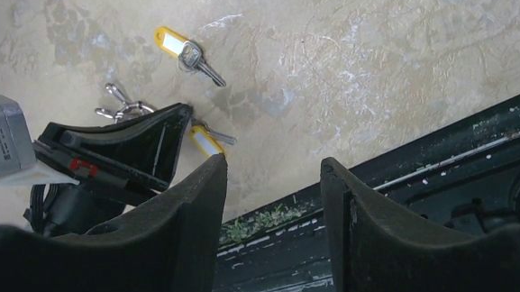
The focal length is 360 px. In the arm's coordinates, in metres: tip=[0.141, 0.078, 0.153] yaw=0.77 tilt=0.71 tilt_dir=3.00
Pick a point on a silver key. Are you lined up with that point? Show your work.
Silver key: at (192, 59)
Where the gripper would land if lowered straight down: (364, 91)
Gap right in the picture: about -0.161 m
Gap up in the picture: about 0.014 m
Picture right, in the arm's axes = (cos(yaw), sin(yaw)) = (cos(0.77), sin(0.77)) = (0.718, 0.696)
Picture up, in the arm's axes = (-sin(yaw), cos(yaw)) = (-0.696, 0.718)
Move = gap right * picture right + gap up * picture up = -0.161 * (0.718, 0.696) + 0.014 * (-0.696, 0.718) = (-0.125, -0.102) m
Goal = tip + move = (0.141, 0.078) + (-0.125, -0.102) = (0.016, -0.024) m
Distance to move = sqrt((-0.125)^2 + (-0.102)^2) = 0.161 m
Lined up (within 0.02 m)? 0.161 >= 0.02, so no
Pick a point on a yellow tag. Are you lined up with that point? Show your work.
Yellow tag: at (170, 41)
Where the gripper would land if lowered straight down: (364, 91)
Gap right in the picture: about -0.185 m
Gap up in the picture: about 0.029 m
Picture right, in the arm's axes = (cos(yaw), sin(yaw)) = (cos(0.77), sin(0.77)) = (0.718, 0.696)
Picture up, in the arm's axes = (-sin(yaw), cos(yaw)) = (-0.696, 0.718)
Move = gap right * picture right + gap up * picture up = -0.185 * (0.718, 0.696) + 0.029 * (-0.696, 0.718) = (-0.153, -0.108) m
Goal = tip + move = (0.141, 0.078) + (-0.153, -0.108) = (-0.012, -0.030) m
Distance to move = sqrt((-0.153)^2 + (-0.108)^2) = 0.187 m
Lined up (within 0.02 m)? 0.187 >= 0.02, so no
